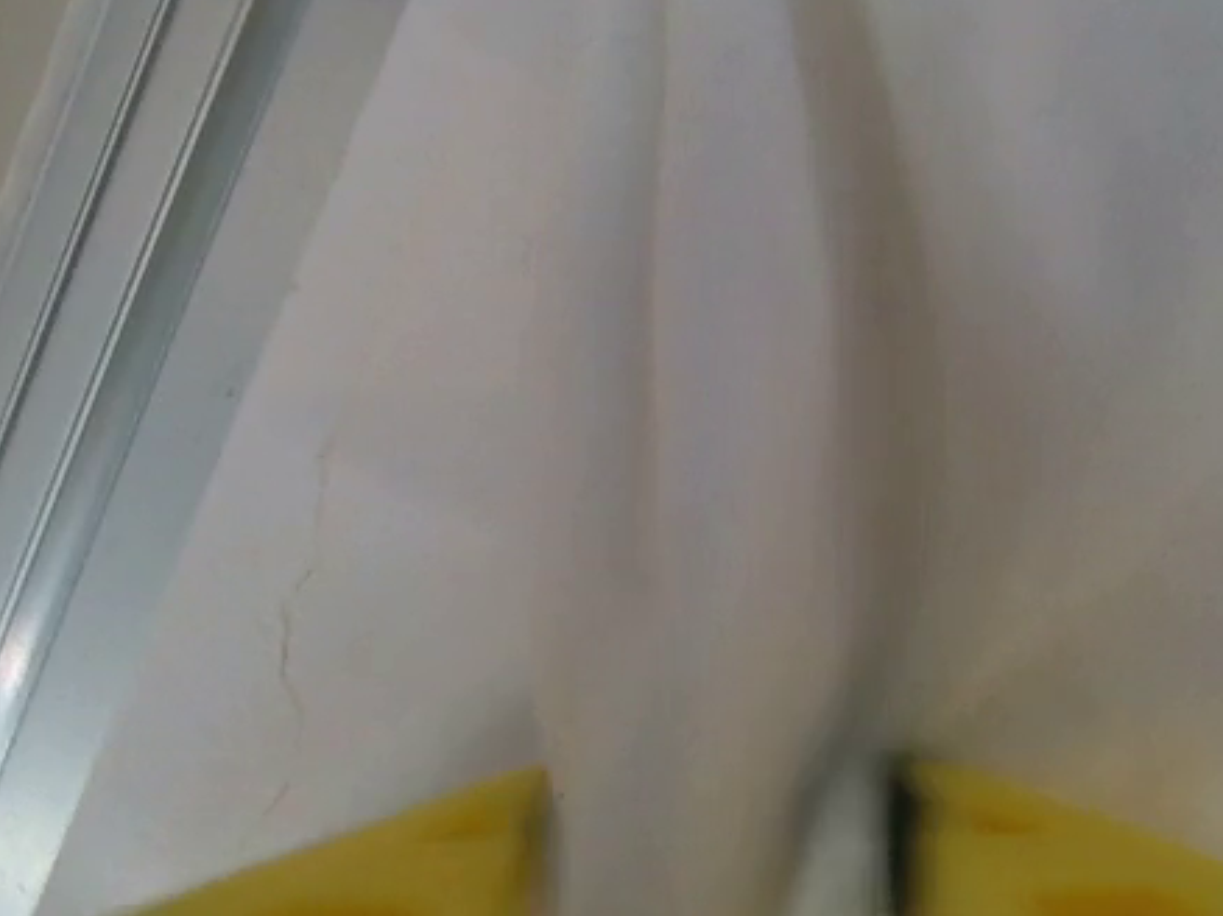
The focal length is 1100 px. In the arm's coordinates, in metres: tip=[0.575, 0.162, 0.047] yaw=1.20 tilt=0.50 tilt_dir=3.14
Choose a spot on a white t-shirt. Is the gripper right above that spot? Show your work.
White t-shirt: at (1073, 305)
Where the gripper would land: (729, 820)
Error right in the picture: about 0.031 m
Error up in the picture: about 0.044 m
Picture right, in the arm's axes = (cos(yaw), sin(yaw)) = (cos(1.20), sin(1.20)) = (0.362, 0.932)
Picture up, in the arm's axes = (-sin(yaw), cos(yaw)) = (-0.932, 0.362)
Move = error right * picture right + error up * picture up = 0.031 * (0.362, 0.932) + 0.044 * (-0.932, 0.362) = (-0.030, 0.045) m
Target = tip + move = (0.575, 0.162) + (-0.030, 0.045) = (0.545, 0.207) m
Distance to move = sqrt((-0.030)^2 + 0.045^2) = 0.054 m
Lined up (within 0.02 m)? 0.054 >= 0.02, so no
